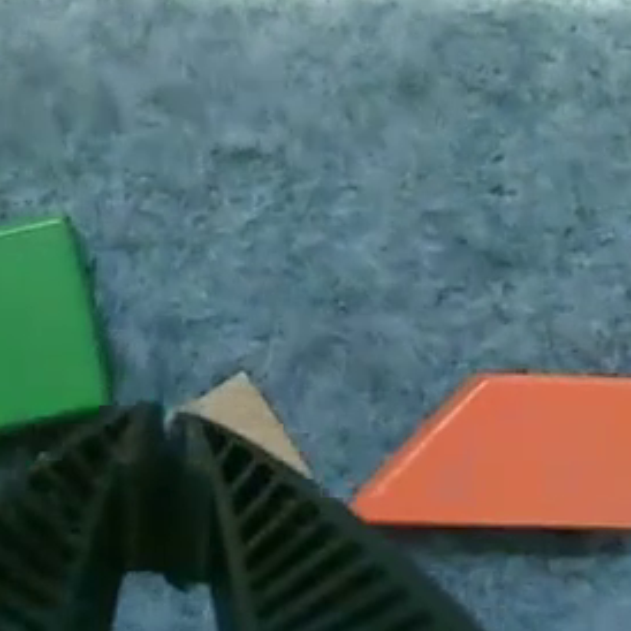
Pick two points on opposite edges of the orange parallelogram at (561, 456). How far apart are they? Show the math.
Real size: about 2.5 cm
Edge pixels: (561, 374), (561, 528)
Size in the image = 528 - 374 = 154 px
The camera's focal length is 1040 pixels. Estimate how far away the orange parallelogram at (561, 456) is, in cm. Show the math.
Depth = focal length * real size / size in the image = 1040 * 2.5 / 154 = 16.9 cm
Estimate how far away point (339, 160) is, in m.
0.19
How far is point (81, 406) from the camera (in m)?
0.17
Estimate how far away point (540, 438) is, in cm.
17.2
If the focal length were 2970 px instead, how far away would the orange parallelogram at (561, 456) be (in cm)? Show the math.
Depth = focal length * real size / size in the image = 2970 * 2.5 / 154 = 48.2 cm
